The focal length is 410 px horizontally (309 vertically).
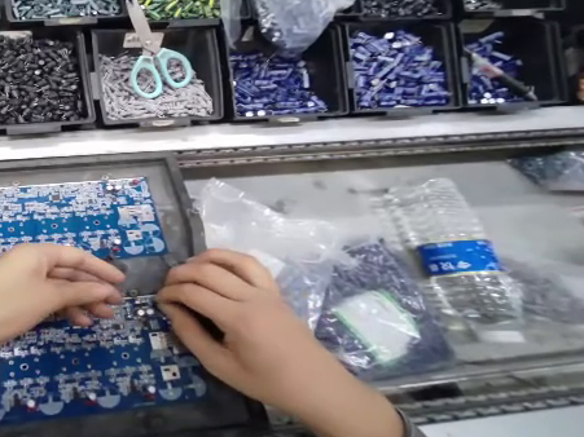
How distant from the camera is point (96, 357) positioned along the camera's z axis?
0.947ft

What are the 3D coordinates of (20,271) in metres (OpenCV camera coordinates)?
(-0.143, 0.046, 0.208)

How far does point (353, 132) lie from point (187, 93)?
0.185 m

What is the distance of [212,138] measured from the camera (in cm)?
42.3

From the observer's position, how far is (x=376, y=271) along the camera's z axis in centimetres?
52.4

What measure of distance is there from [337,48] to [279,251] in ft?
0.911

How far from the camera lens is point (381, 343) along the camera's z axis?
47.2 centimetres

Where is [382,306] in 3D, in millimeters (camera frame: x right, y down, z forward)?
(72, 107, 496)

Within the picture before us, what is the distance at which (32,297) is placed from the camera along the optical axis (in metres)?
0.201

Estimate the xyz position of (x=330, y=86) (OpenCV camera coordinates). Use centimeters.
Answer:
(4.0, -18.1, 49.5)

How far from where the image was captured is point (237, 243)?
0.497 m

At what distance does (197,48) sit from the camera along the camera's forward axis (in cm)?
42.1

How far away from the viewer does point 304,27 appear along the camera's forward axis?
1.426 feet

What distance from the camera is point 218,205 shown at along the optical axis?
19.25 inches
